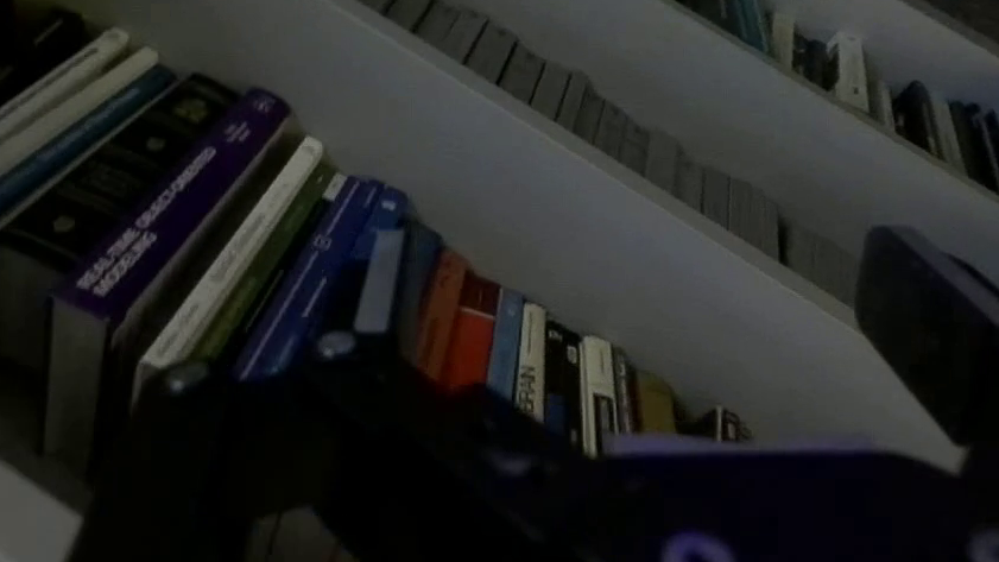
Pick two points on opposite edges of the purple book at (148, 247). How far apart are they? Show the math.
Actual span ≈ 23.4 cm
Opposite edges: (44, 431), (220, 120)
Span in pixels = sqrt((220 - 44)^2 + (431 - 120)^2) = 357 px
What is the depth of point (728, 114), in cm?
84.7
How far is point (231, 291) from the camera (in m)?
0.525
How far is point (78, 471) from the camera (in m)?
0.525
